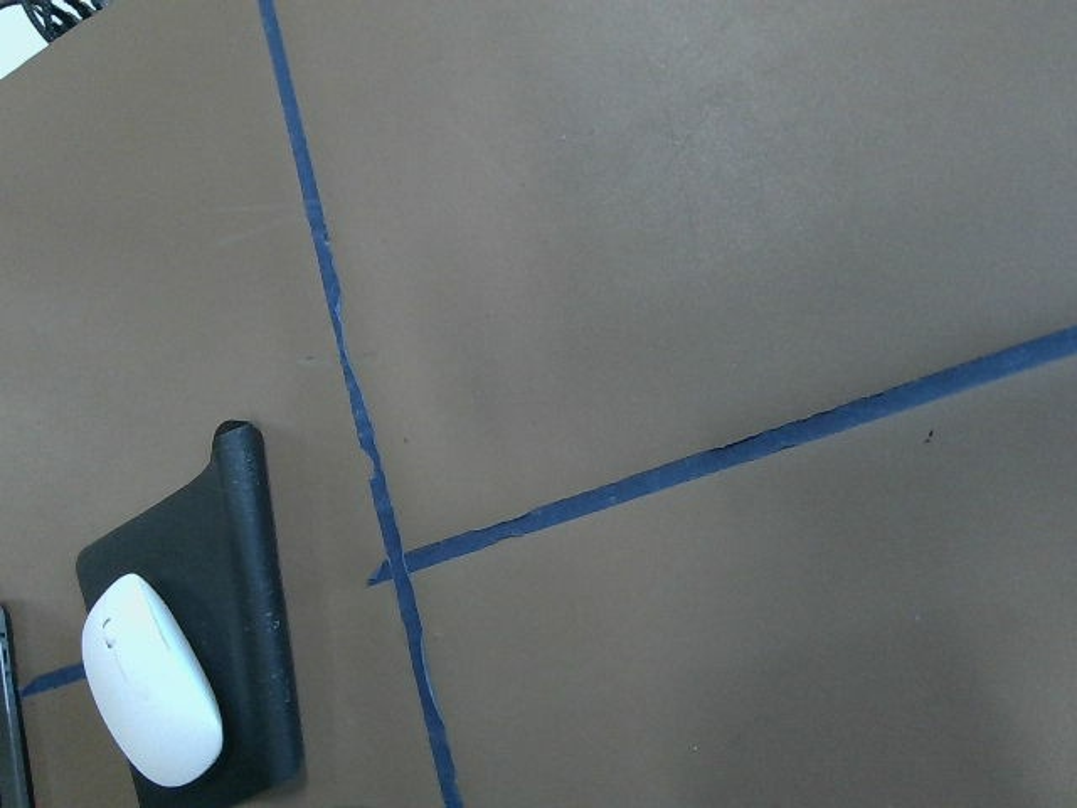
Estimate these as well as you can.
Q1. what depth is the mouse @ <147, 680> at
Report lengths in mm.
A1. The estimated depth of the mouse @ <147, 680> from the camera is 395 millimeters.

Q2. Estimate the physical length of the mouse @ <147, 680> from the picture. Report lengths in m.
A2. At its longest, the mouse @ <147, 680> measures roughly 0.109 meters.

